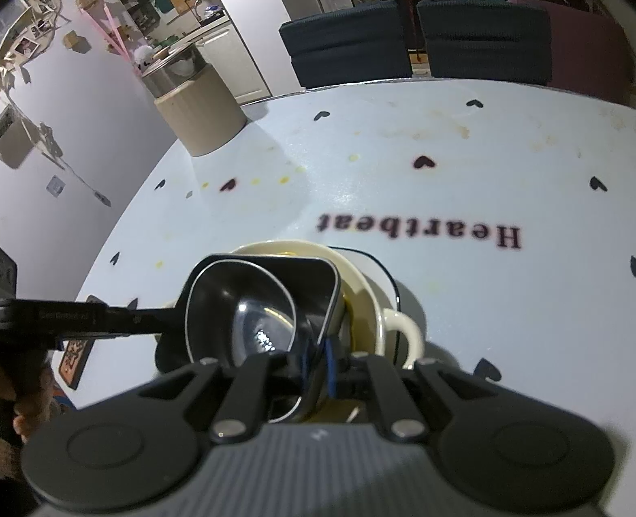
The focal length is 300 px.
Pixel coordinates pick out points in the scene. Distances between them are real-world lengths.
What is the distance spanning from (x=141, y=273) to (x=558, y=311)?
550 mm

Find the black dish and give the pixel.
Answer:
(258,305)

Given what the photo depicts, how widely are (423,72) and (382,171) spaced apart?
69.2 cm

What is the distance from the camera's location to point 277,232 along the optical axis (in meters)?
0.366

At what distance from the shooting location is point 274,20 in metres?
1.563

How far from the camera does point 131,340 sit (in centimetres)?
35.9

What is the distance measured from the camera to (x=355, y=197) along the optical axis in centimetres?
35.0

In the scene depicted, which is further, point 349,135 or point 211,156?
point 211,156

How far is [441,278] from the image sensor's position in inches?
10.20

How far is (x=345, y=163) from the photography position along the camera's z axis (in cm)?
39.1

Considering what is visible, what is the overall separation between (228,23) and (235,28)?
0.244ft

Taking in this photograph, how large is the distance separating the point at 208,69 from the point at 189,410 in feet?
1.906

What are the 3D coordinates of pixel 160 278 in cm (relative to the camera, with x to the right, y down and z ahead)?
(-23.4, 2.8, 40.4)

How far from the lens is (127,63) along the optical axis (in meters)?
0.786

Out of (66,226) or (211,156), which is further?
(66,226)

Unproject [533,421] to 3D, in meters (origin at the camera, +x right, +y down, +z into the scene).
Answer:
(0.049, 0.036, 0.048)

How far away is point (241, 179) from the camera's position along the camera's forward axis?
45.9 centimetres

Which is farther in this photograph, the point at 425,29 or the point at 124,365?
the point at 425,29
